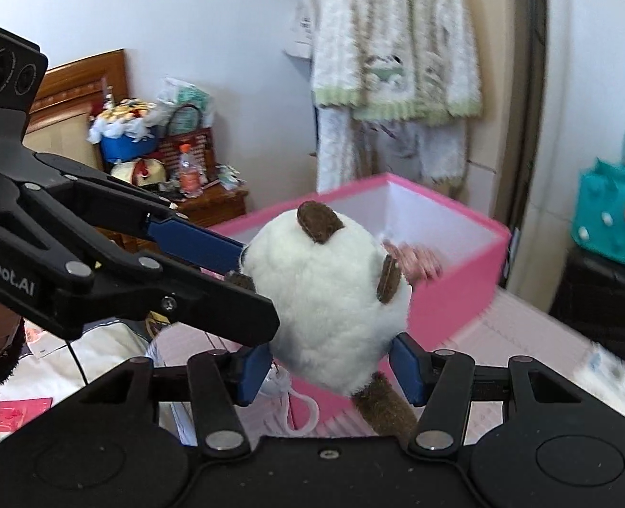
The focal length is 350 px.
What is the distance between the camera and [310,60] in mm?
1393

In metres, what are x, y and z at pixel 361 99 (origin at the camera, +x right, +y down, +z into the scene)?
(0.129, -0.421, 0.898)

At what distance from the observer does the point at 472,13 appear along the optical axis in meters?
0.926

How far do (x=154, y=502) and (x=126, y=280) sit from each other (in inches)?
2.69

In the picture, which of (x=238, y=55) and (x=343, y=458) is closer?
(x=343, y=458)

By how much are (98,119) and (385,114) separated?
2.956 ft

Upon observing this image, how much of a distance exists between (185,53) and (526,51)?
1252 millimetres

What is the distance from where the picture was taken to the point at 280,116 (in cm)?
148.6

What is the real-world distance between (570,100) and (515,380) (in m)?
1.056

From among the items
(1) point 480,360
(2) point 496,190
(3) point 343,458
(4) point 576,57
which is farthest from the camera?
(2) point 496,190

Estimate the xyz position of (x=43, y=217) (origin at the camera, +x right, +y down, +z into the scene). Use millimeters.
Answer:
(-89, -12, 92)

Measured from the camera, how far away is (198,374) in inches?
3.38

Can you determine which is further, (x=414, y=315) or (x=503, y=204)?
(x=503, y=204)

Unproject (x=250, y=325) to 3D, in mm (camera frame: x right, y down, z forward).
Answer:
(-21, 24, 117)

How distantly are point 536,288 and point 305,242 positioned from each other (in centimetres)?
120.9

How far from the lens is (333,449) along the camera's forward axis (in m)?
0.056

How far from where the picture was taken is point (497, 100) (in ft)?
3.352

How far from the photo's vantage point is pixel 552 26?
67.6 cm

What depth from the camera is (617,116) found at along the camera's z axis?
0.640 metres

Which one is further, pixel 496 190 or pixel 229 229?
pixel 496 190

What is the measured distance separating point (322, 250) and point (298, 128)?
153.7 cm

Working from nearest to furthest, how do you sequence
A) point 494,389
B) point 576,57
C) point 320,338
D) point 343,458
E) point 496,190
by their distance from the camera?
point 343,458, point 494,389, point 320,338, point 576,57, point 496,190

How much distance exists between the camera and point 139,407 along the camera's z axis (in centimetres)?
6.4
